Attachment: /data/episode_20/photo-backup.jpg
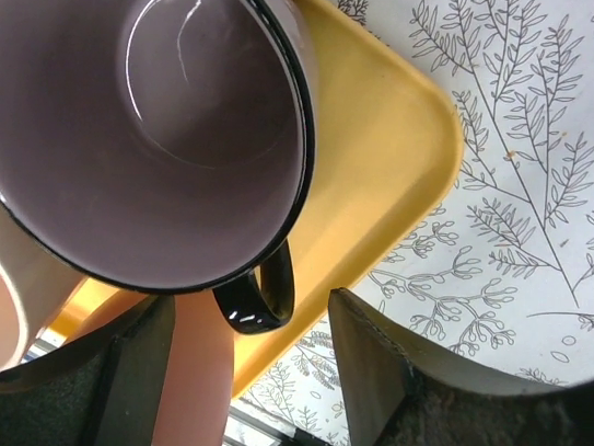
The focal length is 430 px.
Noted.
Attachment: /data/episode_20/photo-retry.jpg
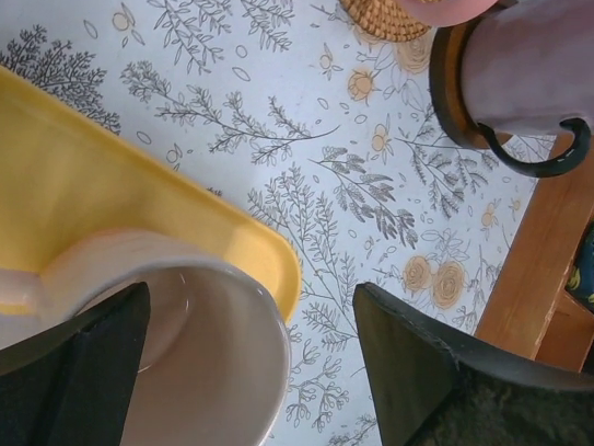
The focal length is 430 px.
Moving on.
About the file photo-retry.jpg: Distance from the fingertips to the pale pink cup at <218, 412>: six centimetres.
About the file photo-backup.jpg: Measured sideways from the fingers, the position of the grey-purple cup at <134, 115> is five centimetres to the left.
